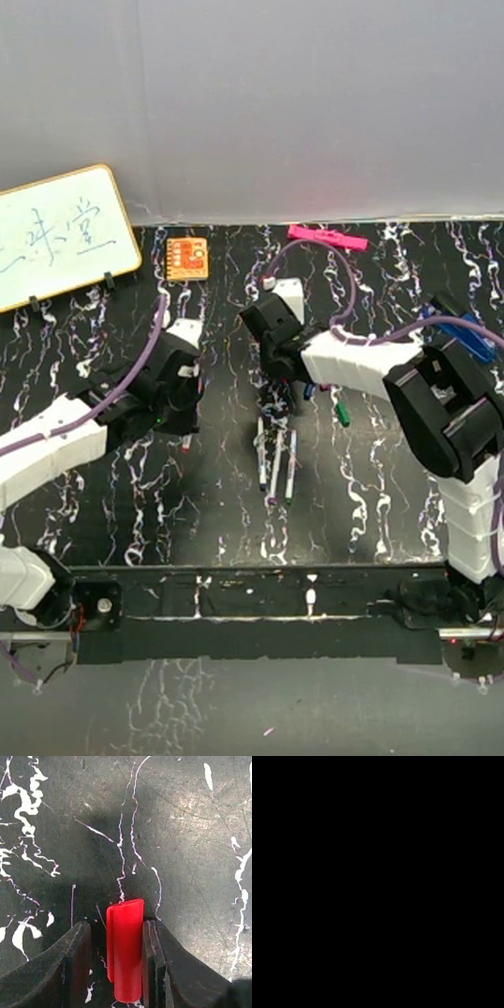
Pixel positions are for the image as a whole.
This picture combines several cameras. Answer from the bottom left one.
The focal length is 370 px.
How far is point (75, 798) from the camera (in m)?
0.144
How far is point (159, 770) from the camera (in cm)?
14.3
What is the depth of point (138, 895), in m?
0.151
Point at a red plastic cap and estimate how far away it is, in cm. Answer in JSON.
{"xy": [125, 949], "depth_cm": 14.5}
